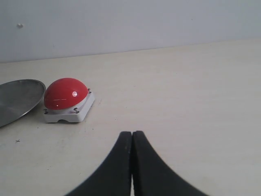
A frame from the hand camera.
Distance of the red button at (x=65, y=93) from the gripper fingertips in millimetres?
approx. 314 mm
